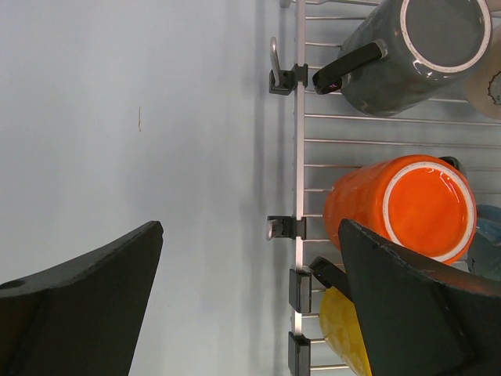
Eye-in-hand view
> What forward distance along the gripper's pointing direction separates the fingertips from the orange mug at <415, 200>?
about 48 millimetres
> What is the depth gap between the gripper fingertips and the dish rack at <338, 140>, along the approach direction only?
about 170 millimetres
> How far must the jaws travel forward to reach the level of the blue mug at <484, 252>?
about 54 millimetres
> Give the lateral move that would center the gripper on the grey mug at <412, 47>.
right by 113 millimetres
> how far left-right is the orange mug at <415, 200> relative to the hand
right by 115 millimetres
